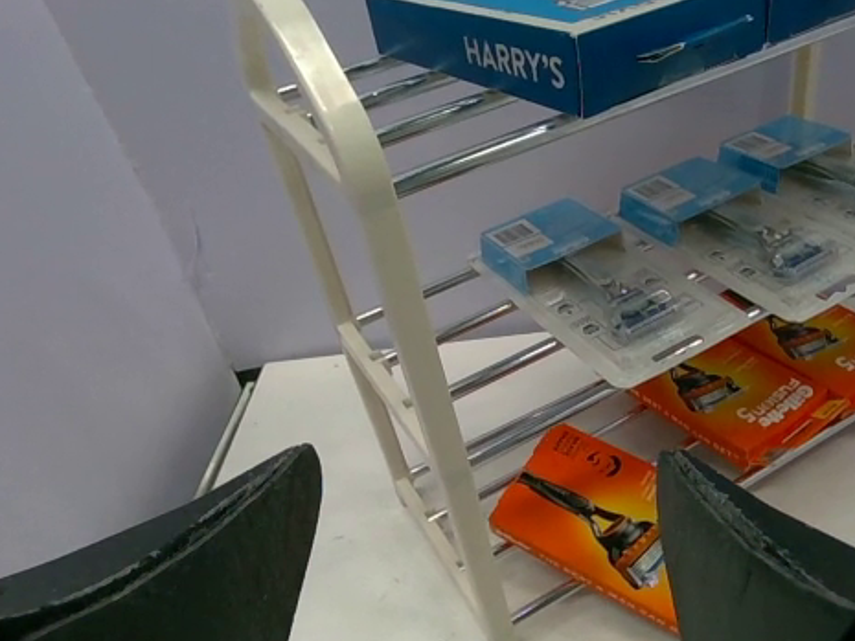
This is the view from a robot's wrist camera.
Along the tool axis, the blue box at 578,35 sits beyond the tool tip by 19.7 centimetres.
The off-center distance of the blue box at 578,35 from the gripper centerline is 2.7 centimetres right.
